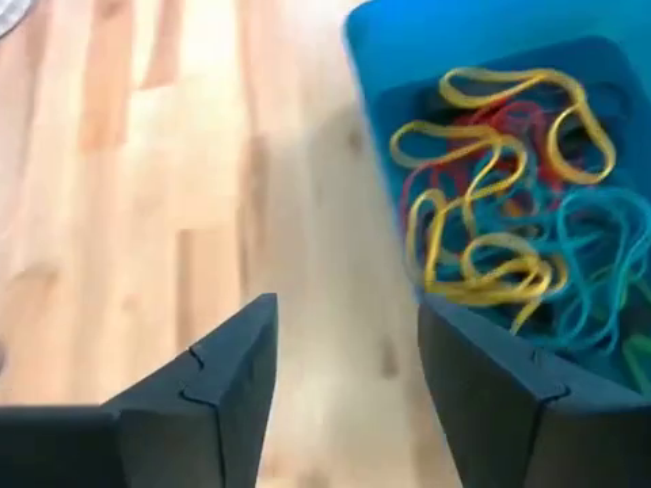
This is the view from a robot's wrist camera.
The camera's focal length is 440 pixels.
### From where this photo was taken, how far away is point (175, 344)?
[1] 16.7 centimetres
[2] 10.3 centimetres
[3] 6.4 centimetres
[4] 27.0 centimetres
[4] 27.0 centimetres

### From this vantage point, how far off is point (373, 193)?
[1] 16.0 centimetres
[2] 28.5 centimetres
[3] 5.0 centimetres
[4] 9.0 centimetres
[2] 28.5 centimetres

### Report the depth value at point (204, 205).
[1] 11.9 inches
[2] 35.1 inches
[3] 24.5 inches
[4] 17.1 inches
[1] 11.9 inches

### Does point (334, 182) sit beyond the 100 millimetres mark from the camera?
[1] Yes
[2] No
[1] Yes

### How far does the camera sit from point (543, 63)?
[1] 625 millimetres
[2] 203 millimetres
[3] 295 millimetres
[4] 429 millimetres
[3] 295 millimetres

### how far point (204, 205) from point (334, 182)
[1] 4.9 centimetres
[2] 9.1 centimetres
[2] 9.1 centimetres

